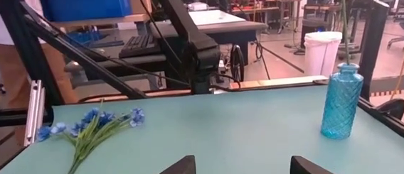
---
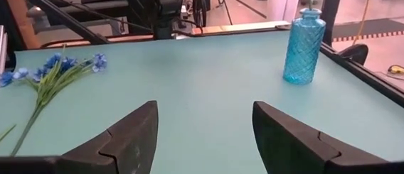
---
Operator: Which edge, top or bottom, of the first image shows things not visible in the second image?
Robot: top
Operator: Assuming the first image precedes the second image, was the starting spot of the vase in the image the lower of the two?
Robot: yes
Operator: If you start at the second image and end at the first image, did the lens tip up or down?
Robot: up
